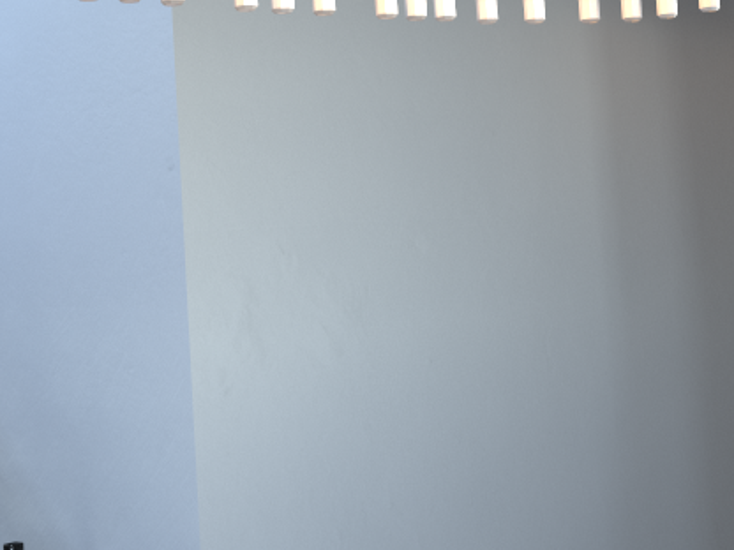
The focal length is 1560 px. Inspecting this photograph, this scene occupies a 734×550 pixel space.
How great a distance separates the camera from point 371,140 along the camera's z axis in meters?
4.93

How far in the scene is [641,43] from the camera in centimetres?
598

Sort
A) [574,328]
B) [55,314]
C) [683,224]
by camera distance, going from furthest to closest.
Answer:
1. [683,224]
2. [574,328]
3. [55,314]

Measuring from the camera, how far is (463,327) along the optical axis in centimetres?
520

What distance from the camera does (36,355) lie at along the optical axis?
496 centimetres

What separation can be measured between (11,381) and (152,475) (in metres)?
0.75

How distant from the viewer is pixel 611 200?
579 centimetres

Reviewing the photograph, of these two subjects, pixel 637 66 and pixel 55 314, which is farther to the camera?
pixel 637 66

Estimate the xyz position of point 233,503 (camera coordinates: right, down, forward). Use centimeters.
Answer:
(-36, 63, 451)

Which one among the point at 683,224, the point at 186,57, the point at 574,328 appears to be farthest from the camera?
the point at 683,224

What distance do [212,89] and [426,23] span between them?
943 millimetres

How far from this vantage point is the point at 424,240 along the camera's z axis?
5085 mm

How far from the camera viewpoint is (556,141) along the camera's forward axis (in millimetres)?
5583

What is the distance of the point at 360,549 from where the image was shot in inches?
191

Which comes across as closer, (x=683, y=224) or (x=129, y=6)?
(x=129, y=6)

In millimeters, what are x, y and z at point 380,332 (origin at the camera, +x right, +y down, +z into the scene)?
(44, 175, 4931)

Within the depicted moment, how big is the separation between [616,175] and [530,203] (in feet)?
1.73

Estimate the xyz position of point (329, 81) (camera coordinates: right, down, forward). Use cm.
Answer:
(-12, -60, 482)

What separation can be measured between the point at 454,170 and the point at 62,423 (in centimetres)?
147

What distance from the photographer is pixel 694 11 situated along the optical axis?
20.5ft

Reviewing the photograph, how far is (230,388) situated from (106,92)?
0.94 m

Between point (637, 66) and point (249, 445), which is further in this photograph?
point (637, 66)

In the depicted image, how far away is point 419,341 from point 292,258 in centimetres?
59
